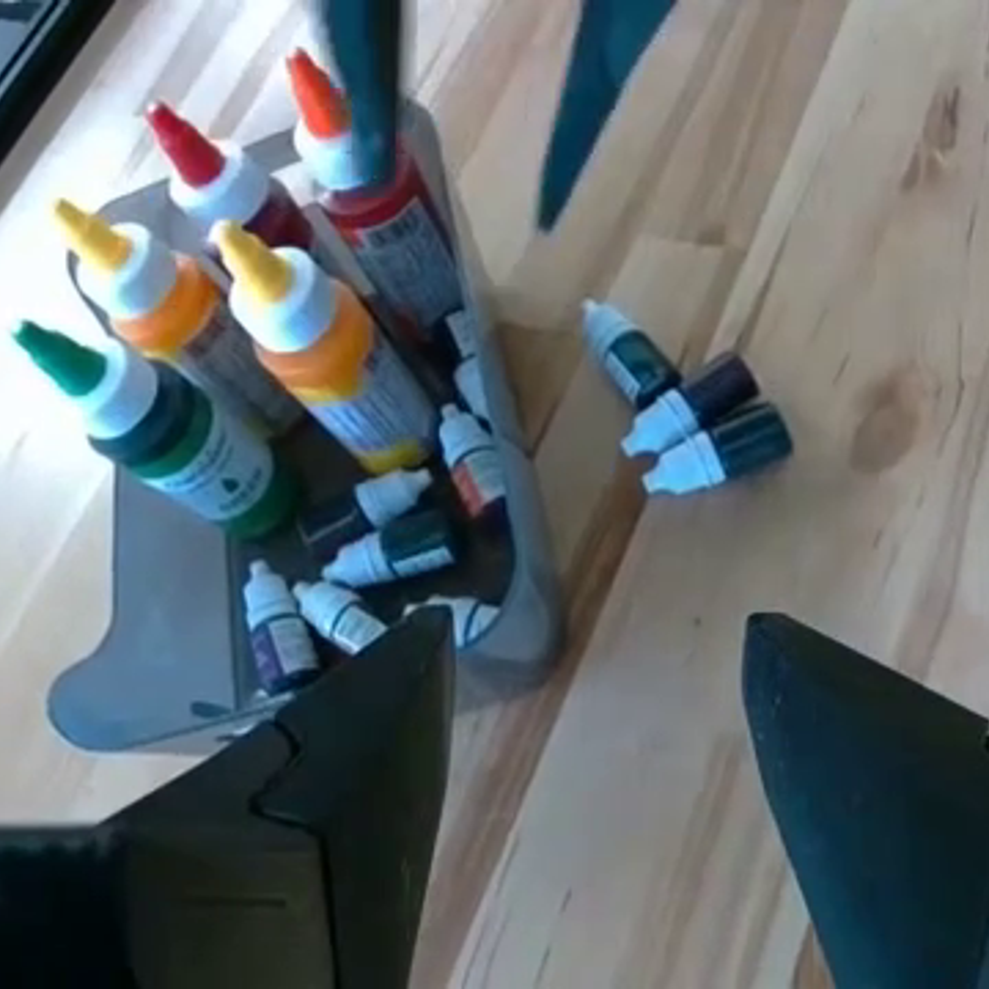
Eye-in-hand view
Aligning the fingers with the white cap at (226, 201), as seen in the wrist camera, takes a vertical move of 4.9 cm up.
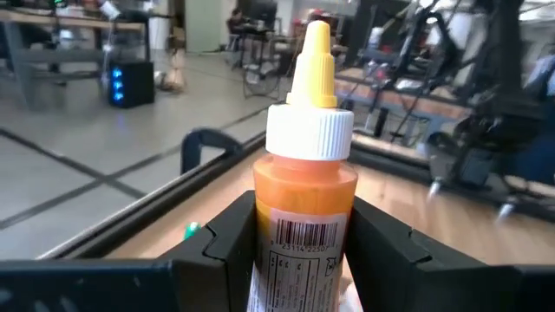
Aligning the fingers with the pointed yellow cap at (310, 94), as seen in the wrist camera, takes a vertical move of 4.5 cm up.
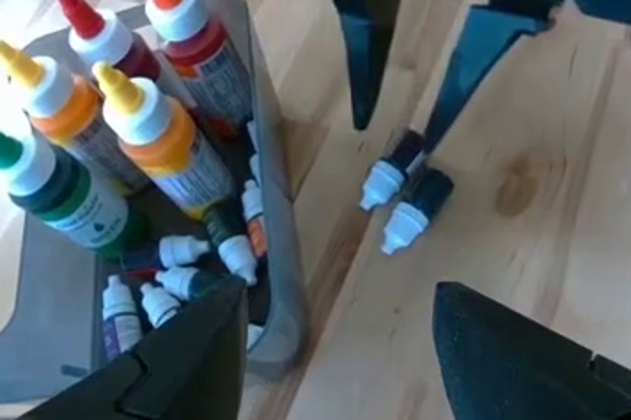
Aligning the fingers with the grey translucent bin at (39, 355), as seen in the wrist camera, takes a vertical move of 9.9 cm down.
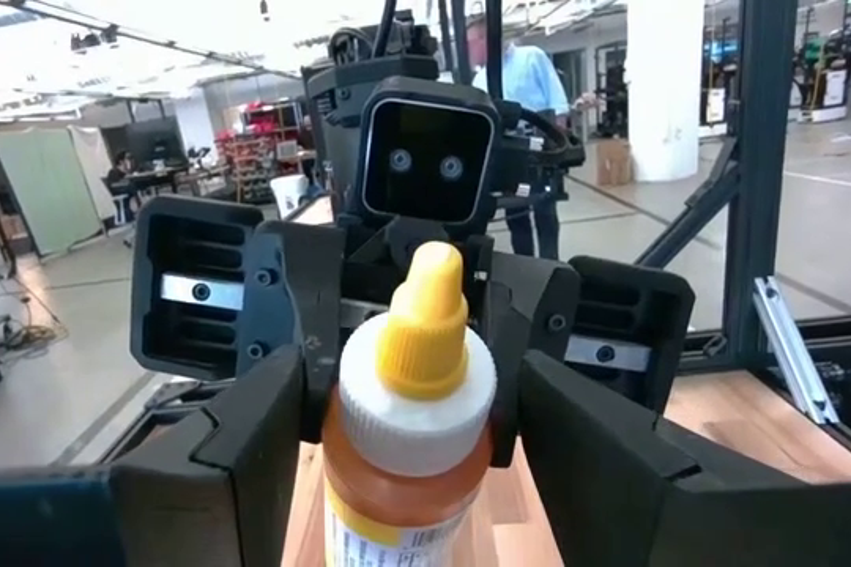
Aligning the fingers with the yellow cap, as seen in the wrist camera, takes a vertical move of 2.0 cm up.
